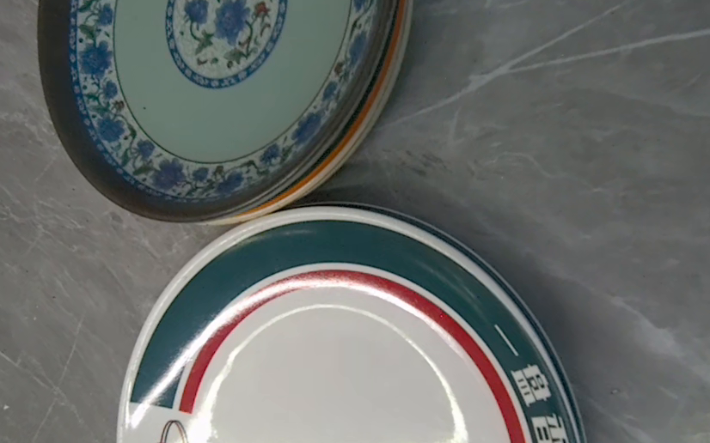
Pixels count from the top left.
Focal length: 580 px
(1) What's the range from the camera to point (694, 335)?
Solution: 18.2 cm
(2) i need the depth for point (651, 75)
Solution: 19.2 cm
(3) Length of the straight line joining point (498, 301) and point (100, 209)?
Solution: 19.1 cm
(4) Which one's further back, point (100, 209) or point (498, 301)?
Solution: point (100, 209)
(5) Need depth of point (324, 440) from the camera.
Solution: 20.2 cm
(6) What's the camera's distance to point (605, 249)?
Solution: 19.4 cm
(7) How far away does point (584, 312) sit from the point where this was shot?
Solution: 19.5 cm
